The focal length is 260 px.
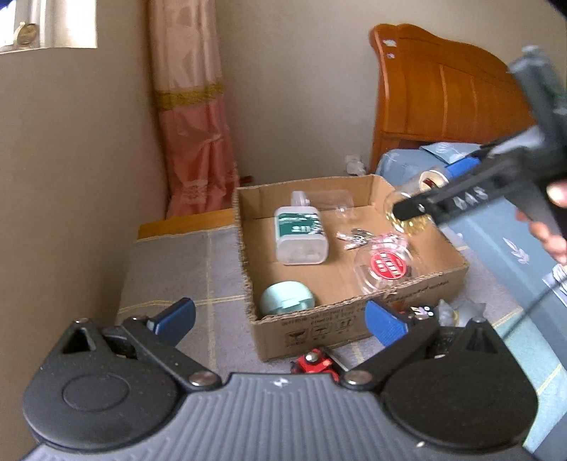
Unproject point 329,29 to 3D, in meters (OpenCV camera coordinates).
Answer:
(0.210, -0.904, 0.872)

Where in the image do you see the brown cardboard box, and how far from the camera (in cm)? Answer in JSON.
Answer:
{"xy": [354, 319], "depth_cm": 23.4}

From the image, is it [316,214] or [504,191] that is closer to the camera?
[504,191]

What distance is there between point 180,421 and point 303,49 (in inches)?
48.06

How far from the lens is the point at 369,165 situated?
1.210 m

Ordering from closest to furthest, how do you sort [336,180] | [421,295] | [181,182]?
[421,295], [336,180], [181,182]

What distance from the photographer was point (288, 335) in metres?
0.224

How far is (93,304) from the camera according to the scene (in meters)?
0.315

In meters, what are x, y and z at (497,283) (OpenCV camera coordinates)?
(0.345, 0.073, 0.311)

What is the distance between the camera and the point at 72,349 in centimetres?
6.7

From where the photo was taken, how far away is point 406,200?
0.621ft

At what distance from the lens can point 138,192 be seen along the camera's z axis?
1.916ft

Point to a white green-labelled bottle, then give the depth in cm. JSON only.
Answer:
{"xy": [300, 235], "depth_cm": 31.3}

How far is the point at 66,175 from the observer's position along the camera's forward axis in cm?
27.3

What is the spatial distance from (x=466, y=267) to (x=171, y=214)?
812mm

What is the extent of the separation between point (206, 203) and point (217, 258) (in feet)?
1.668

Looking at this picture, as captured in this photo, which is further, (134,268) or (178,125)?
(178,125)

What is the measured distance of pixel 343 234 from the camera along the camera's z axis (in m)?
0.382

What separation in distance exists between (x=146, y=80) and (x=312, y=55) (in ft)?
2.294
